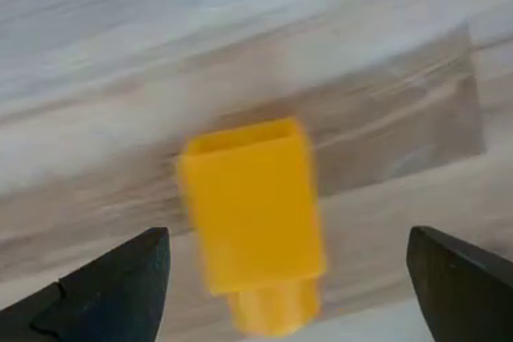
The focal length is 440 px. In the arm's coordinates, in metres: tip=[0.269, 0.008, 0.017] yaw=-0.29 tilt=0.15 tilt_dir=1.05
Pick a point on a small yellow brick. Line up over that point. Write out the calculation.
Small yellow brick: pixel (253, 229)
Where the gripper would land: (296, 246)
Gap right in the image ≈ -0.010 m
Gap up in the image ≈ 0.005 m
Image right, in the arm's axes = (cos(yaw), sin(yaw)) = (cos(-0.29), sin(-0.29)) = (0.958, -0.286)
Image up, in the arm's axes = (-sin(yaw), cos(yaw)) = (0.286, 0.958)
Move = gap right · image right + gap up · image up = -0.010 · (0.958, -0.286) + 0.005 · (0.286, 0.958) = (-0.008, 0.008) m
New position = tip + move = (0.269, 0.008) + (-0.008, 0.008) = (0.261, 0.016) m
Distance to move = √((-0.008)² + 0.008²) = 0.011 m
Lined up before moving (within 0.02 m)? 0.011 < 0.02, so yes
